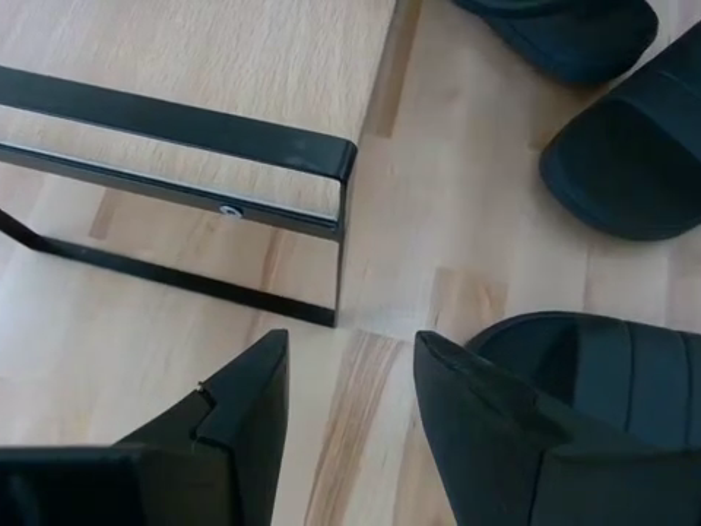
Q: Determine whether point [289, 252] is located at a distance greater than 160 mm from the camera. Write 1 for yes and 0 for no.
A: 1
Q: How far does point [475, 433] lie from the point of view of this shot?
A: about 76 mm
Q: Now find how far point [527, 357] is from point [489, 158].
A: about 133 mm
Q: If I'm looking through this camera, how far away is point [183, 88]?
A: about 150 mm
